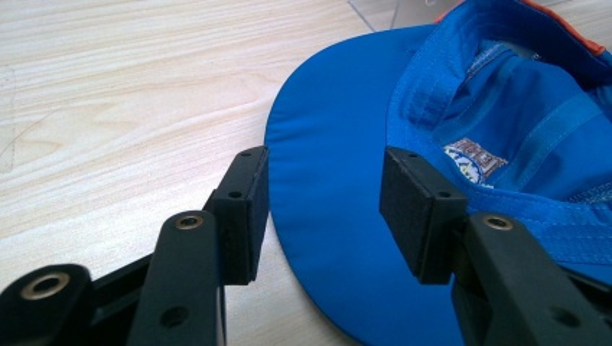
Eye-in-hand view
The distance between the camera and point (427, 126) comes out to seven inches.
Between point (583, 319) and point (234, 179), the one closer to the camera is point (583, 319).
Relative to the camera, point (108, 166) sits at a depth of seven inches.
